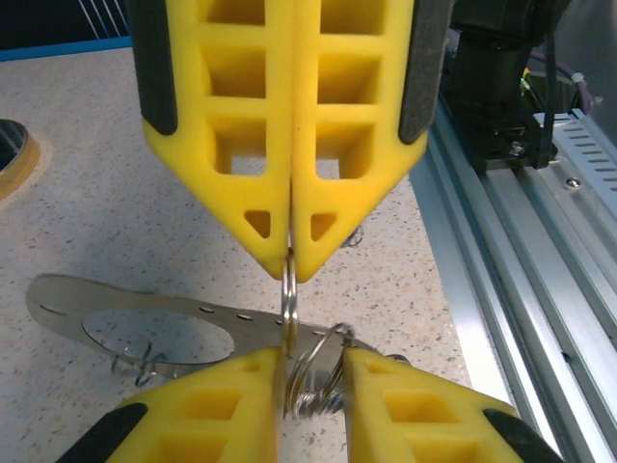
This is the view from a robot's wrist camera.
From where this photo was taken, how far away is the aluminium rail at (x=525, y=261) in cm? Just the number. 25.6
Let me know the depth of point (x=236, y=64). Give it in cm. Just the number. 6.5
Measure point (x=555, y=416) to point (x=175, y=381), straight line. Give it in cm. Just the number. 21.3
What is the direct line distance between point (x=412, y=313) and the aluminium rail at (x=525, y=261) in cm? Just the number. 9.1
